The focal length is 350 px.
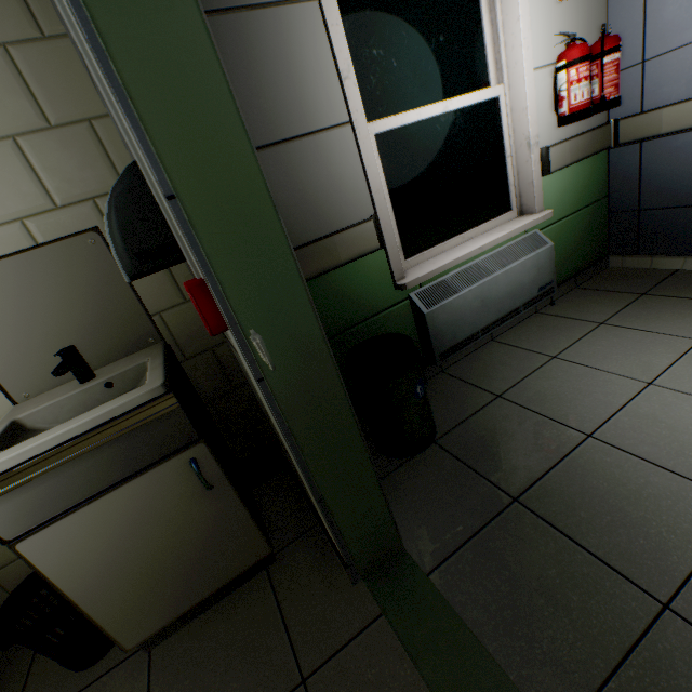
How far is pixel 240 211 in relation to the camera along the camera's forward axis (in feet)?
2.66

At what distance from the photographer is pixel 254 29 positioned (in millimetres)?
1473

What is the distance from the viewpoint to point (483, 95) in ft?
7.20

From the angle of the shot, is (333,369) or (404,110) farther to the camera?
(404,110)

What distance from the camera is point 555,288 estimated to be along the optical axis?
103 inches

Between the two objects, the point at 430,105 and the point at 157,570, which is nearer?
the point at 157,570

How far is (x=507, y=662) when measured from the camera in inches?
39.6

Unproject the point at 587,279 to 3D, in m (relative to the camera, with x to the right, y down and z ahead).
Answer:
(2.07, -0.57, 2.96)

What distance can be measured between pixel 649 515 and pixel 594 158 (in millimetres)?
2628

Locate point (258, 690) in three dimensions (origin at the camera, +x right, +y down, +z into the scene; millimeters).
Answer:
(-285, 1127, 1132)

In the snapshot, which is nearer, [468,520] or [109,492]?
[109,492]

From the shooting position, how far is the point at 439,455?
177 centimetres

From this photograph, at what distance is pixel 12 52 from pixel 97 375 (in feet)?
3.75

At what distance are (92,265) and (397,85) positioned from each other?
1868 mm

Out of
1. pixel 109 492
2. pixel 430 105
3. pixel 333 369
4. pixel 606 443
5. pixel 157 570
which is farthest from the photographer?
pixel 430 105

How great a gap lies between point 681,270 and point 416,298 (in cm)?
218

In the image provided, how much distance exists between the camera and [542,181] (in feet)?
8.09

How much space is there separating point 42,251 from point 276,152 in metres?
1.04

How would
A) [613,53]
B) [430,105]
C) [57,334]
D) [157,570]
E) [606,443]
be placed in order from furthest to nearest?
[613,53] → [430,105] → [606,443] → [57,334] → [157,570]

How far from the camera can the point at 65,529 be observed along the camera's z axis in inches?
42.3

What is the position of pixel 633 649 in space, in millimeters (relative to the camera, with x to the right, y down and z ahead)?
(788, 832, 949)

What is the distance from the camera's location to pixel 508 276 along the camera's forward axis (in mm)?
2348

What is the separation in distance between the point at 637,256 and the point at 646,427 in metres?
2.01
